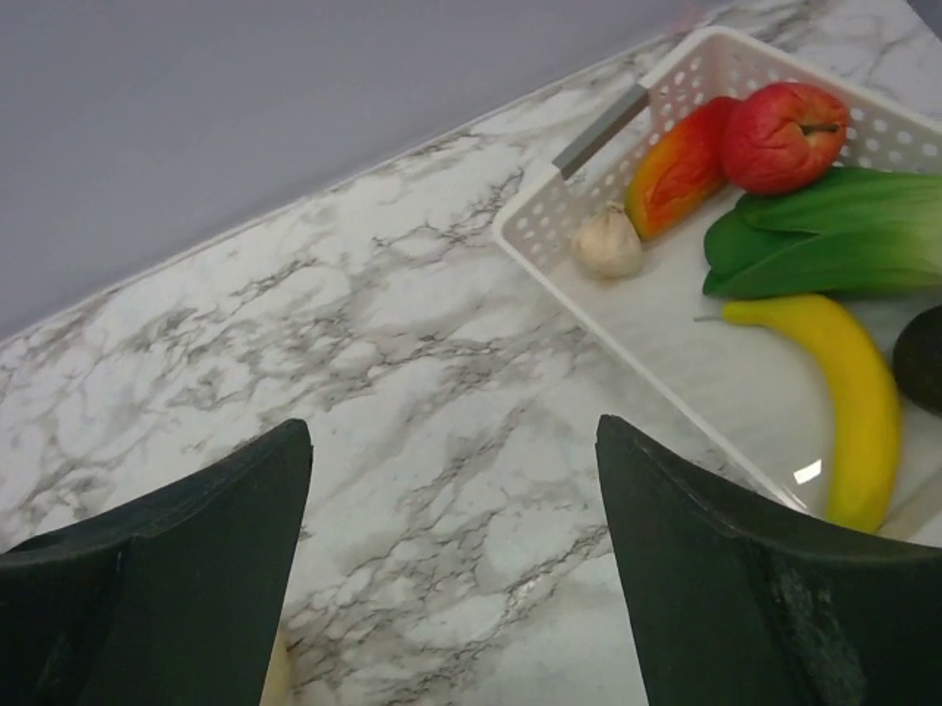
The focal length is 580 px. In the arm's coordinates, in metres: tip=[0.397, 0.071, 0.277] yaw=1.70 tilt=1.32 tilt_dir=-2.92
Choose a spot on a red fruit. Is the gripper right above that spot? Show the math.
Red fruit: at (786, 133)
Going straight down, the gripper lands at: (611, 545)
Error right in the picture: about 0.139 m
Error up in the picture: about 0.209 m
Picture right, in the arm's axes = (cos(yaw), sin(yaw)) = (cos(1.70), sin(1.70)) = (-0.129, 0.992)
Picture up, in the arm's axes = (-sin(yaw), cos(yaw)) = (-0.992, -0.129)
Move = error right * picture right + error up * picture up = 0.139 * (-0.129, 0.992) + 0.209 * (-0.992, -0.129) = (-0.225, 0.111) m
New position = tip + move = (0.397, 0.071) + (-0.225, 0.111) = (0.172, 0.182) m
Distance to move = sqrt((-0.225)^2 + 0.111^2) = 0.251 m
Lined up (within 0.02 m)? 0.251 >= 0.02, so no
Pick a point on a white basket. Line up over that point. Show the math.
White basket: at (746, 389)
Going straight down, the gripper lands at: (611, 545)
Error right in the picture: about 0.098 m
Error up in the picture: about 0.091 m
Picture right, in the arm's axes = (cos(yaw), sin(yaw)) = (cos(1.70), sin(1.70)) = (-0.129, 0.992)
Picture up, in the arm's axes = (-sin(yaw), cos(yaw)) = (-0.992, -0.129)
Move = error right * picture right + error up * picture up = 0.098 * (-0.129, 0.992) + 0.091 * (-0.992, -0.129) = (-0.103, 0.085) m
New position = tip + move = (0.397, 0.071) + (-0.103, 0.085) = (0.294, 0.156) m
Distance to move = sqrt((-0.103)^2 + 0.085^2) = 0.134 m
Lined up before moving (within 0.02 m)? 0.134 >= 0.02, so no
